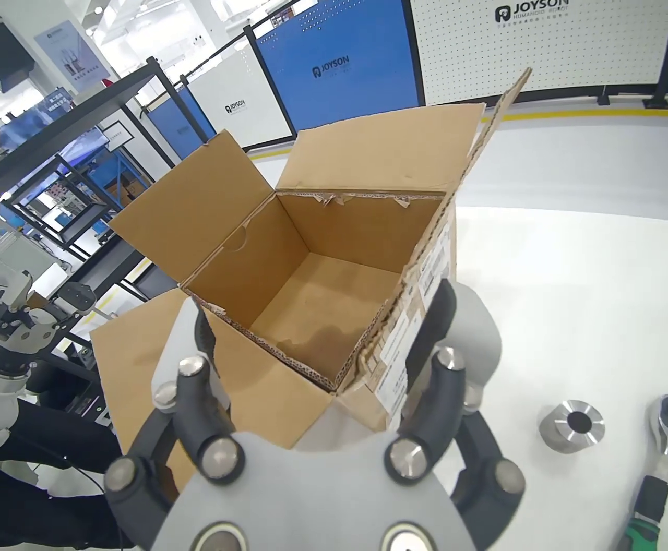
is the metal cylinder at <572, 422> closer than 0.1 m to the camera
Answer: no
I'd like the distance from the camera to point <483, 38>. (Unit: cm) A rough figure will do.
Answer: The depth of point <483, 38> is 147 cm.
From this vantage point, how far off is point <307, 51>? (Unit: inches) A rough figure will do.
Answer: Measured from the camera, point <307, 51> is 84 in away.
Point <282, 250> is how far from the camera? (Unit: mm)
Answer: From where the picture was taken, point <282, 250> is about 503 mm away.
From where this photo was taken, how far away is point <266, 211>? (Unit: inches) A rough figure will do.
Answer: The camera sees point <266, 211> at a depth of 18 in.
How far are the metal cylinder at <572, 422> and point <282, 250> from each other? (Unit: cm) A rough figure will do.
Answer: The distance from the metal cylinder at <572, 422> to point <282, 250> is 46 cm.
